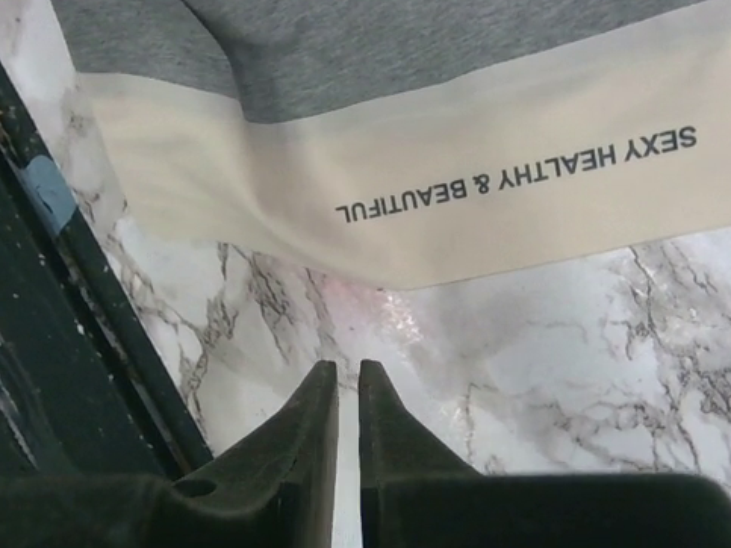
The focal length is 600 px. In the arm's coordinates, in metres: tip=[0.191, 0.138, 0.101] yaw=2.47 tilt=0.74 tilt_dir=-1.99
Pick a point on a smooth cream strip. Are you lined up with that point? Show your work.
Smooth cream strip: at (704, 117)
Spot straight below the gripper: (408, 308)
Offset right in the picture ~ 0.102 m
Offset up in the picture ~ 0.069 m
Picture right, in the arm's axes = (cos(yaw), sin(yaw)) = (cos(2.47), sin(2.47)) = (-0.783, 0.622)
Picture up, in the arm's axes = (-sin(yaw), cos(yaw)) = (-0.622, -0.783)
Move = offset right * picture right + offset up * picture up = 0.102 * (-0.783, 0.622) + 0.069 * (-0.622, -0.783) = (-0.123, 0.009) m
Goal = tip + move = (0.191, 0.138) + (-0.123, 0.009) = (0.068, 0.147) m
Length of the move = sqrt((-0.123)**2 + 0.009**2) = 0.123 m
Lined up (within 0.02 m)? 0.123 >= 0.02, so no
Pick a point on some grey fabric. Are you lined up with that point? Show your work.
Grey fabric: at (300, 23)
Spot straight below the gripper: (408, 308)
Offset right in the picture ~ -0.041 m
Offset up in the picture ~ 0.109 m
Picture right, in the arm's axes = (cos(yaw), sin(yaw)) = (cos(2.47), sin(2.47)) = (-0.783, 0.622)
Picture up, in the arm's axes = (-sin(yaw), cos(yaw)) = (-0.622, -0.783)
Move = offset right * picture right + offset up * picture up = -0.041 * (-0.783, 0.622) + 0.109 * (-0.622, -0.783) = (-0.036, -0.111) m
Goal = tip + move = (0.191, 0.138) + (-0.036, -0.111) = (0.155, 0.027) m
Length of the move = sqrt((-0.036)**2 + (-0.111)**2) = 0.117 m
Lined up (within 0.02 m)? 0.117 >= 0.02, so no
